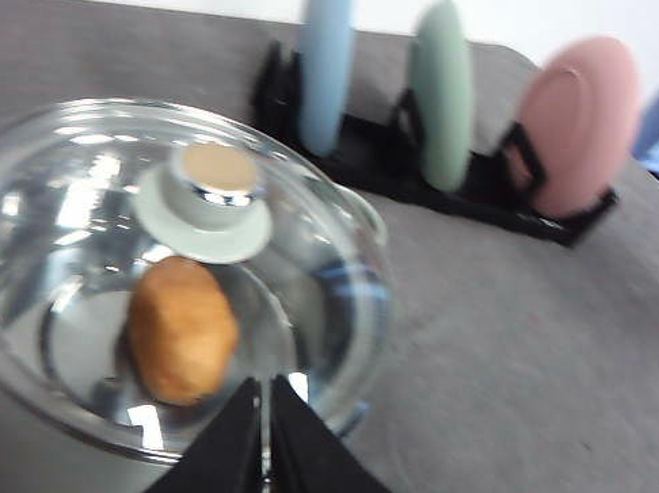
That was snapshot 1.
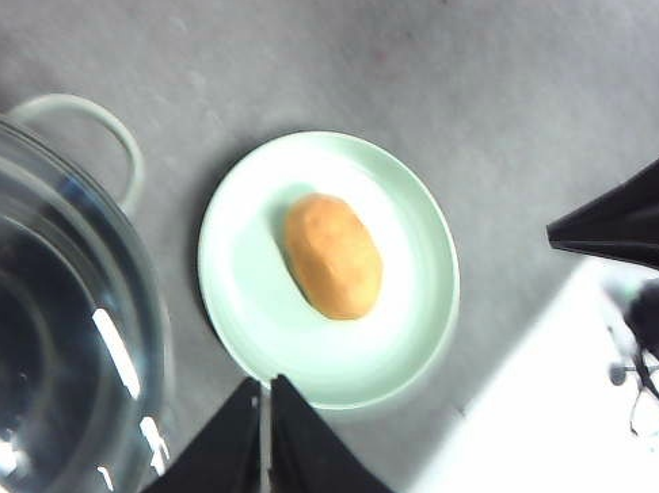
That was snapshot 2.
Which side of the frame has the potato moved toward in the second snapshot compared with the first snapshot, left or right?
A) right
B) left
A
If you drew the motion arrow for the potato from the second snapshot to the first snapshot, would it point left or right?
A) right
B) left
B
